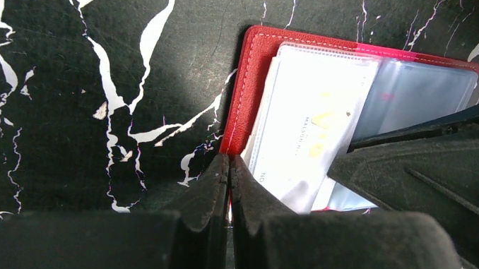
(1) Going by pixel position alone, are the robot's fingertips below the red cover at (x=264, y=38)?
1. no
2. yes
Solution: 2.
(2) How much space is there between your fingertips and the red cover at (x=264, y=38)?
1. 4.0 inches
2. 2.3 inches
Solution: 2.
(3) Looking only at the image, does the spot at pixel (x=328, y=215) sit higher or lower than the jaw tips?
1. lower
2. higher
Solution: 1.
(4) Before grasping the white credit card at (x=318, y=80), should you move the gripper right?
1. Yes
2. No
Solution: 1.
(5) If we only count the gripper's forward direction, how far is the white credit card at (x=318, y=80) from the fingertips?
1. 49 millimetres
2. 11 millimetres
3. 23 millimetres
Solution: 3.
